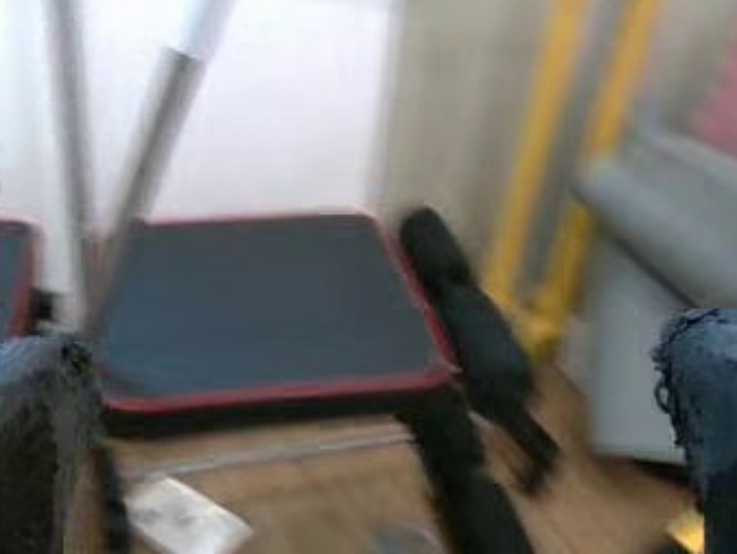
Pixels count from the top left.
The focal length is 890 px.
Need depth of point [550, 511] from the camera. 44.8 inches.
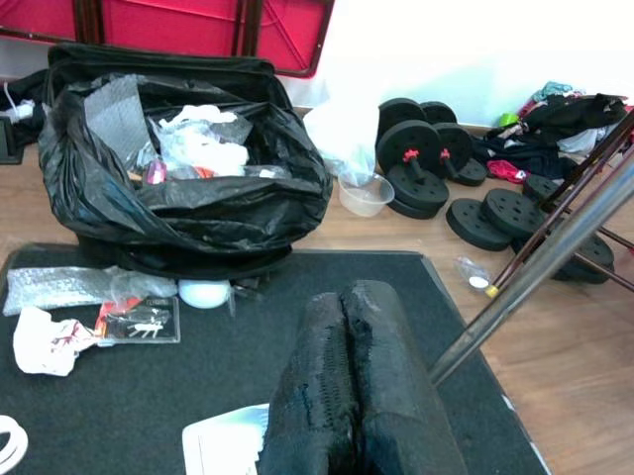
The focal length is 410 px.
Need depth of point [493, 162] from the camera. 56.2 inches.
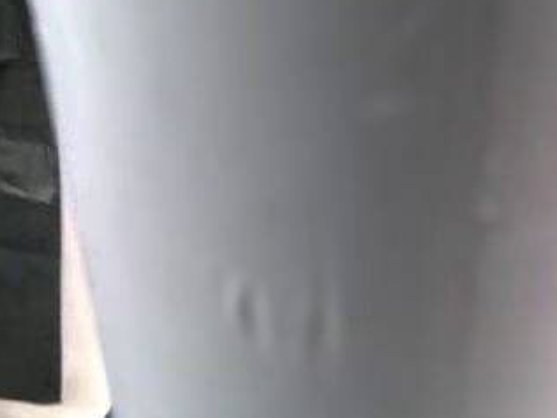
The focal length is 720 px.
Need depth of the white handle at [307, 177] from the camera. 1.9 inches.
